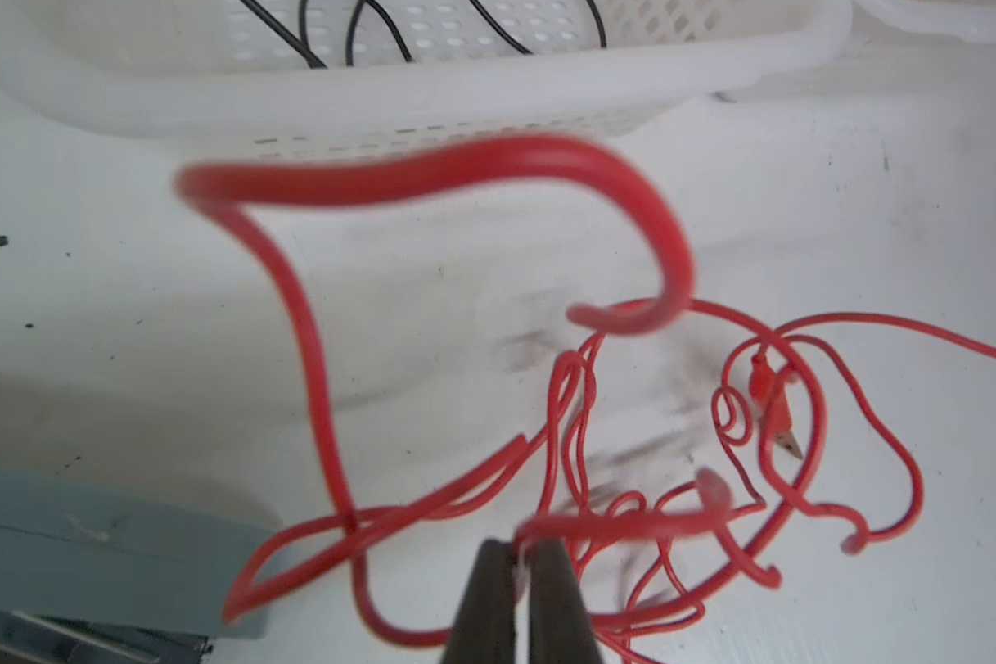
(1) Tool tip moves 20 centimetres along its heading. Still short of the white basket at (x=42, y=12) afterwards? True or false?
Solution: false
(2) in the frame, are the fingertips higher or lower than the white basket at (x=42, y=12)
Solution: In the frame, the fingertips appear lower than the white basket at (x=42, y=12).
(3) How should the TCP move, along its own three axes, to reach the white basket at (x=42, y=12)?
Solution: Move 10.3 centimetres left, 7.9 centimetres up and 6.9 centimetres forward.
